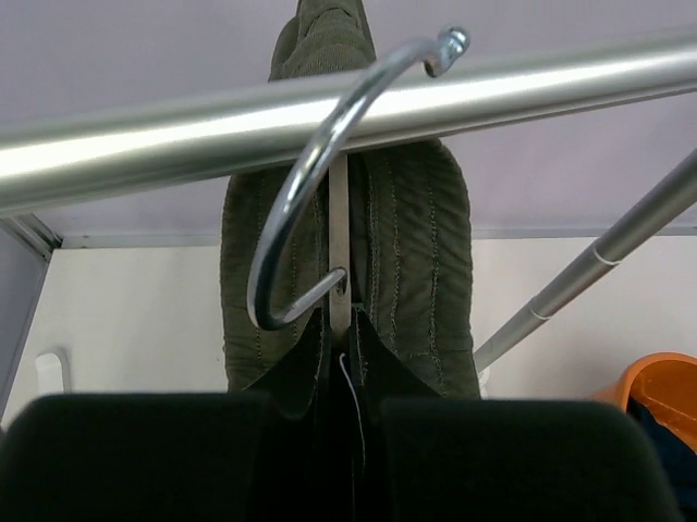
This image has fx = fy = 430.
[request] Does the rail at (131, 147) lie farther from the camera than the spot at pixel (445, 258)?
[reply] No.
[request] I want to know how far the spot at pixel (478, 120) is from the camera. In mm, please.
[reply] 116mm.
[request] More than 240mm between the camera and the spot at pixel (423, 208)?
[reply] No.
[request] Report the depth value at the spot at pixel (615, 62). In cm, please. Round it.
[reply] 12cm.
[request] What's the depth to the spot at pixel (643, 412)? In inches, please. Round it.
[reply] 19in.
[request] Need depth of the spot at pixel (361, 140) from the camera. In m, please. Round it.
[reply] 0.11m.
